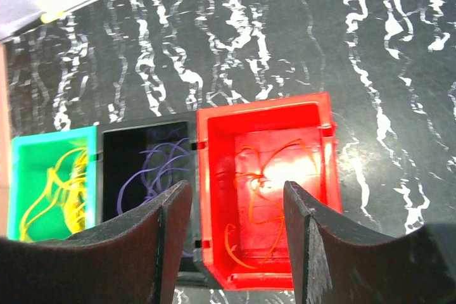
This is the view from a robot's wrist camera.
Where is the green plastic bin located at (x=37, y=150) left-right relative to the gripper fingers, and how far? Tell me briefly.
9.7 inches to the left, approximately.
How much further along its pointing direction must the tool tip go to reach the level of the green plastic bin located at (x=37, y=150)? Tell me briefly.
Around 5.3 inches to go.
